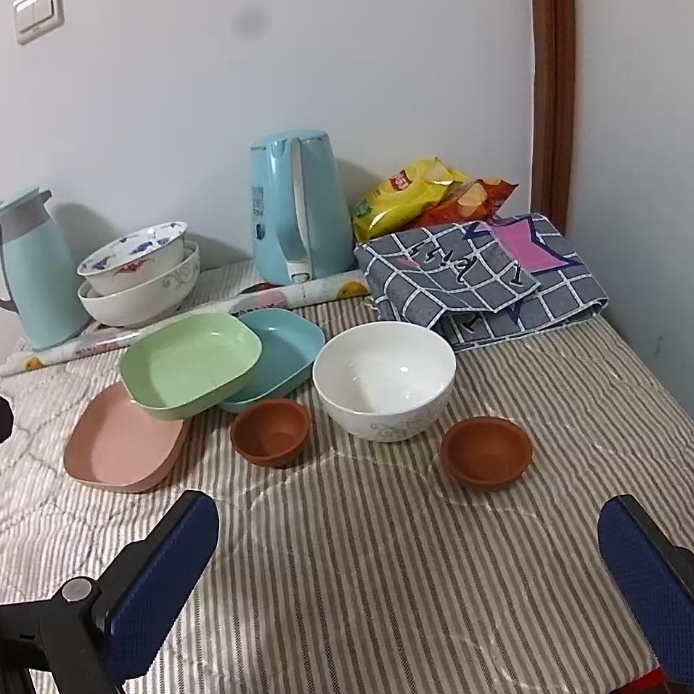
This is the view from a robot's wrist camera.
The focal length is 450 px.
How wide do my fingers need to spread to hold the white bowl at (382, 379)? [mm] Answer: roughly 117 mm
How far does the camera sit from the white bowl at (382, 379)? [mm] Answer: It's about 423 mm away.
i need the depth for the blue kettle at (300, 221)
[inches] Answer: Around 20.7 in.
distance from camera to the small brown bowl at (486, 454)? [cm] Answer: Roughly 36.2 cm from the viewpoint.
